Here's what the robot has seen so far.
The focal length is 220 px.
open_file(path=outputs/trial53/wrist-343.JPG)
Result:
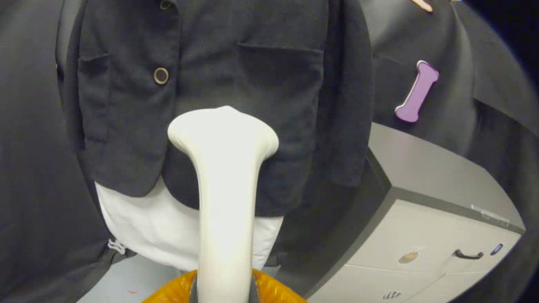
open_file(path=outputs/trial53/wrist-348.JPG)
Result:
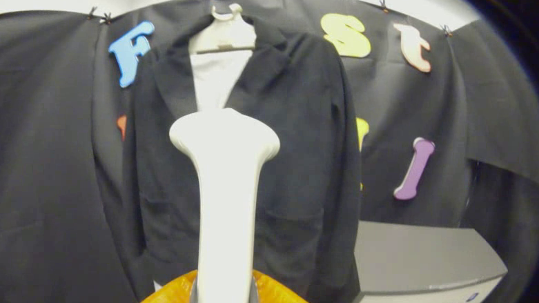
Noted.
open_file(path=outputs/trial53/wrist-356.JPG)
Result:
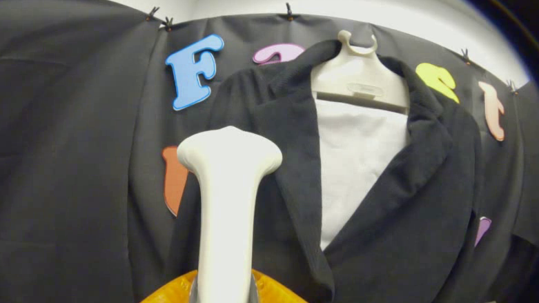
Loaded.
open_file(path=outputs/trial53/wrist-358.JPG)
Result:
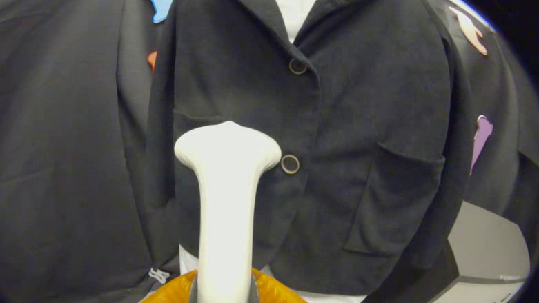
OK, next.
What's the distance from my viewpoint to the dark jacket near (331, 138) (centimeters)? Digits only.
23.5
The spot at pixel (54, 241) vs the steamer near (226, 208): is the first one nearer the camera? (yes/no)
No
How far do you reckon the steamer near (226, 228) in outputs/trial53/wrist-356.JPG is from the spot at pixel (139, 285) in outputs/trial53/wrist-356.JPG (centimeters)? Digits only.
108.6
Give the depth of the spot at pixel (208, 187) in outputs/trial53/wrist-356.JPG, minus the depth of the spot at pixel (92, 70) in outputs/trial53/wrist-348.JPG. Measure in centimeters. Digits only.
-57.7
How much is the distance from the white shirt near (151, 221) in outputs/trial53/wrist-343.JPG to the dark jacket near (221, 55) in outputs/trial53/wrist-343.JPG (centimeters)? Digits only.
30.0
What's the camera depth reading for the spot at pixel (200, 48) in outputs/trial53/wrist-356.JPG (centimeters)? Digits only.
81.7
